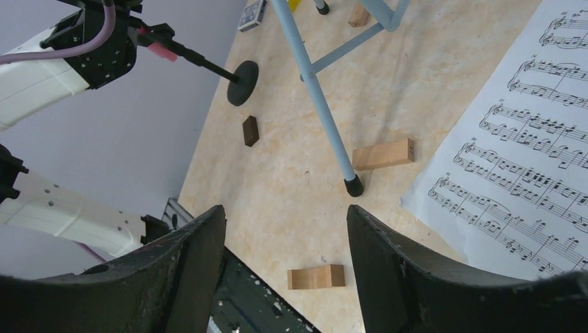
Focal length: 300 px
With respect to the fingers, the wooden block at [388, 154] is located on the right.
